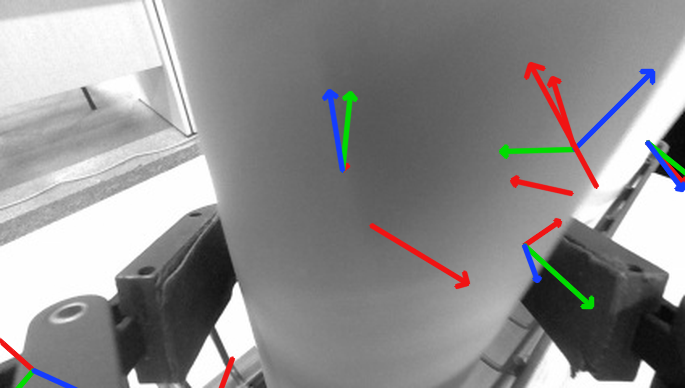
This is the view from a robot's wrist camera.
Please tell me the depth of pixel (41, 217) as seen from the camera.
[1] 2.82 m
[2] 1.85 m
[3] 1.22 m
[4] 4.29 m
3
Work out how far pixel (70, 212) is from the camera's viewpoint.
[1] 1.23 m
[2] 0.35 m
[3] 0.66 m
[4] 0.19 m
1
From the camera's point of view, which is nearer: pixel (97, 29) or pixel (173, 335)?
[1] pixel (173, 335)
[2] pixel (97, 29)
1
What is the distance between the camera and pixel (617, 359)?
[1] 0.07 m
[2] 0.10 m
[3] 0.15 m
1
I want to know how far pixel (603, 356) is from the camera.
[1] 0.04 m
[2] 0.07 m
2
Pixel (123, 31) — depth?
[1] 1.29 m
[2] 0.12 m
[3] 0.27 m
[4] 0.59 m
1
